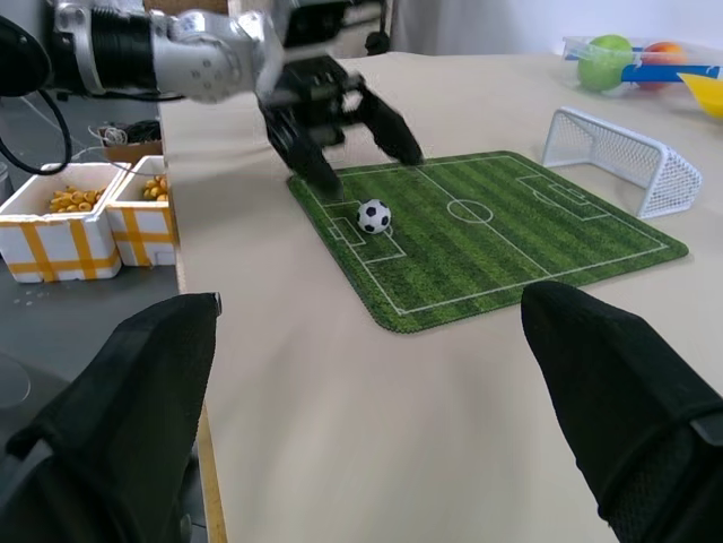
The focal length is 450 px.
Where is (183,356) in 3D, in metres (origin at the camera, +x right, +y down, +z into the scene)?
(-0.031, 0.015, 0.079)

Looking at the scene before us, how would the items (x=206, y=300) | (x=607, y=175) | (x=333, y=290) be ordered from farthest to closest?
(x=607, y=175) > (x=333, y=290) > (x=206, y=300)

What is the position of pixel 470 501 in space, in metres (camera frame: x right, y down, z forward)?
(0.040, 0.080, 0.152)

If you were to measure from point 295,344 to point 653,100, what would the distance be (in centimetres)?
69.2

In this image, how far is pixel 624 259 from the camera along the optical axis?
0.926 feet

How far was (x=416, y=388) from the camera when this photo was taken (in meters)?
0.193

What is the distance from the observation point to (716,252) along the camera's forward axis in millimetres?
294

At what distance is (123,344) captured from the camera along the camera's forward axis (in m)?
0.069

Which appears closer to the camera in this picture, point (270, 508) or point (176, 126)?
point (270, 508)

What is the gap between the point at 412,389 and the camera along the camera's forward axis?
7.57 inches

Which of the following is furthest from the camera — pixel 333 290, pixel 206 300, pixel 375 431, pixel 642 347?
pixel 333 290

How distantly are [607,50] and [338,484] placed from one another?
68.3 cm

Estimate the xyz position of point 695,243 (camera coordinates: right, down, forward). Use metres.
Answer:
(0.236, -0.018, 0.304)

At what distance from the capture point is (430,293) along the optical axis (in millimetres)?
246

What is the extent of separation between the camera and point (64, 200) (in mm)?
1454

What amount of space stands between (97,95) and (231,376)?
0.269 meters

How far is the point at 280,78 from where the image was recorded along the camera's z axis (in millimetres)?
291

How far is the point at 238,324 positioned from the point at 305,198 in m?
0.139

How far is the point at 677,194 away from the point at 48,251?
60.51 inches

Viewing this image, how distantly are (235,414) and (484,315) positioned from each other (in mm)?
134

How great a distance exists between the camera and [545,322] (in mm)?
89
